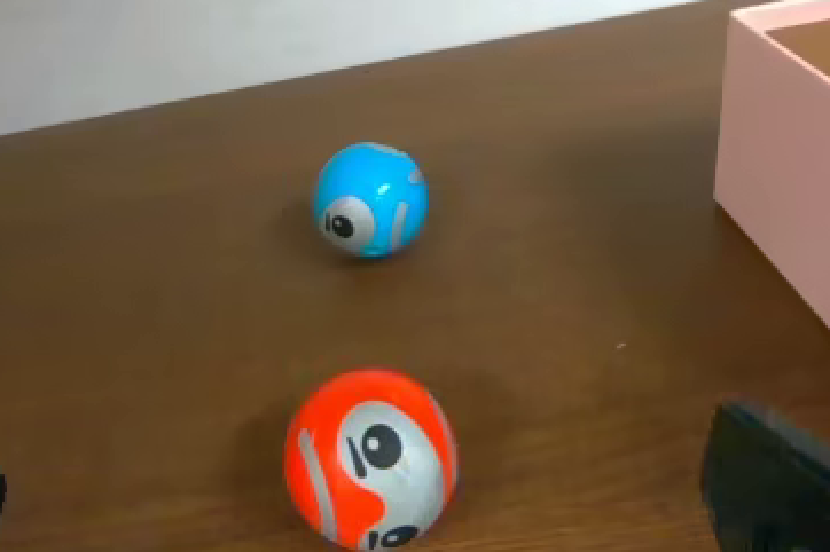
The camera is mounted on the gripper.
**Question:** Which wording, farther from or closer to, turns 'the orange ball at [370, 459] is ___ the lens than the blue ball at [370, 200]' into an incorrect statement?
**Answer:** farther from

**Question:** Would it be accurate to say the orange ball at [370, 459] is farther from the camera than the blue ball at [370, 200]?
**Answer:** no

